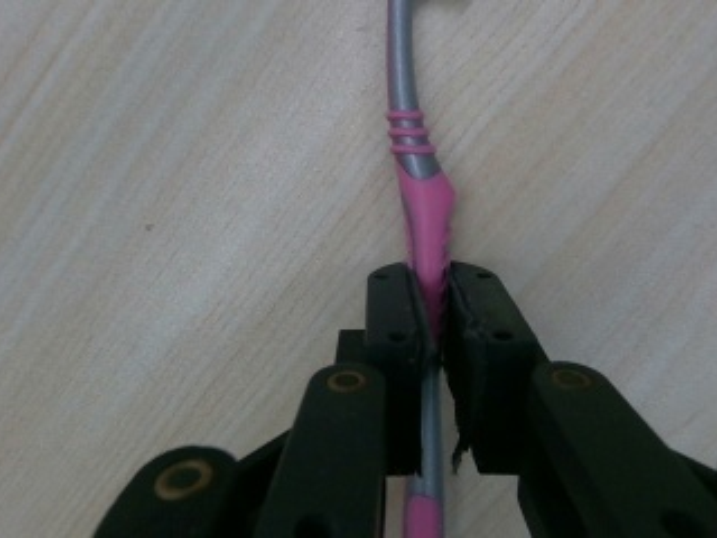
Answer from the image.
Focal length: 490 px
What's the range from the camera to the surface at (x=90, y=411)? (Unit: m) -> I'd say 0.126m.
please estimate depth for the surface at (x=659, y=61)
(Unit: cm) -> I'd estimate 10.1cm.
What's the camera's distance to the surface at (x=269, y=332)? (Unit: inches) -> Approximately 4.7in.
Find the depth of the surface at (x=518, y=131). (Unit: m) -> About 0.107m.
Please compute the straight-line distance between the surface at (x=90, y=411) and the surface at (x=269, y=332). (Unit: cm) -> The distance is about 5.1cm.
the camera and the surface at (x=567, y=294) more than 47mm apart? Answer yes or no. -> yes
